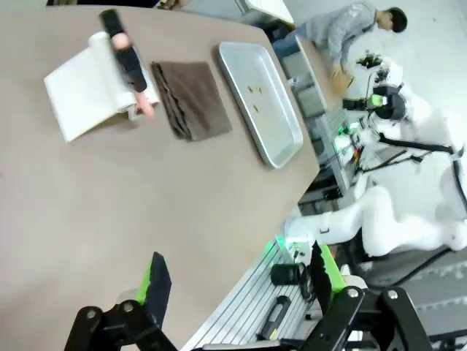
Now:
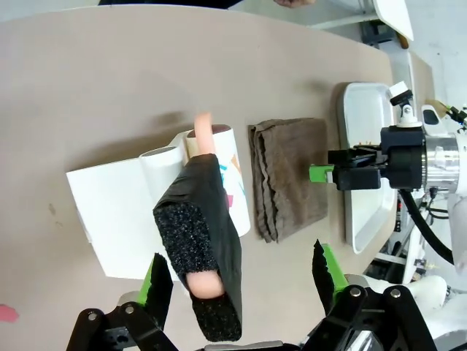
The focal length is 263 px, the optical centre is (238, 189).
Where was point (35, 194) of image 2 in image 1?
[24, 87]
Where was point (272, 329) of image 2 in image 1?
[217, 225]
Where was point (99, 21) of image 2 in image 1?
[58, 10]
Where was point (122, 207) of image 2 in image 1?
[78, 76]
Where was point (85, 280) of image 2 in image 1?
[51, 143]
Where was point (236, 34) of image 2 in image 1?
[132, 16]
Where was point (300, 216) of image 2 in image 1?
[206, 123]
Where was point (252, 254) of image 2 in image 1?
[173, 145]
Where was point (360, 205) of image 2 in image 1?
[267, 133]
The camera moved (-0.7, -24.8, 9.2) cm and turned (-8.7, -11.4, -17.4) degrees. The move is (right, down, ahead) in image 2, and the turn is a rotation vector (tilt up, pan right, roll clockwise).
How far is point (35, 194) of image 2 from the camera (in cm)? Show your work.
In image 1: (24, 87)
Lens distortion: too large to triangulate
Depth by eye ≈ 17.1 cm
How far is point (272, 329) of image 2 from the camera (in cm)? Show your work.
In image 1: (217, 225)
Lens distortion: too large to triangulate
Depth by eye ≈ 40.9 cm
